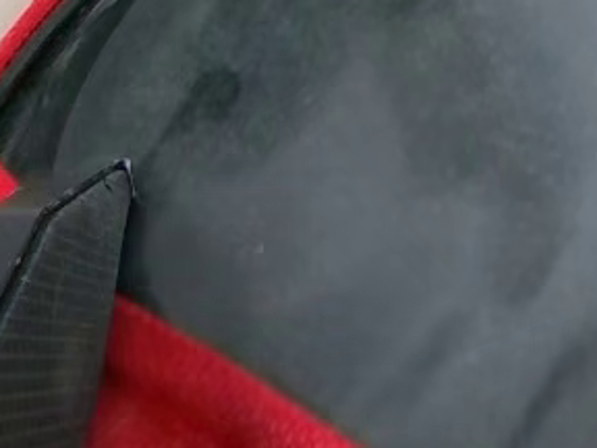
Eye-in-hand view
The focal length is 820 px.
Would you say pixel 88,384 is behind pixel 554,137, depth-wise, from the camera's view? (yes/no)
no
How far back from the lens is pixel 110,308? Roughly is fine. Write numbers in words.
nine centimetres
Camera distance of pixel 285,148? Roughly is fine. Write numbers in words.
eleven centimetres
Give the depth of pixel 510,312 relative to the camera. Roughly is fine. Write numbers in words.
ten centimetres
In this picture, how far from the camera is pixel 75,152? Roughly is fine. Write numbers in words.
ten centimetres
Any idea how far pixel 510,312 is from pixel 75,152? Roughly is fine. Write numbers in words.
six centimetres
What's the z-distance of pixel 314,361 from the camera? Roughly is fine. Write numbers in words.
nine centimetres
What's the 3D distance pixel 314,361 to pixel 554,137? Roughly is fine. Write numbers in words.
four centimetres
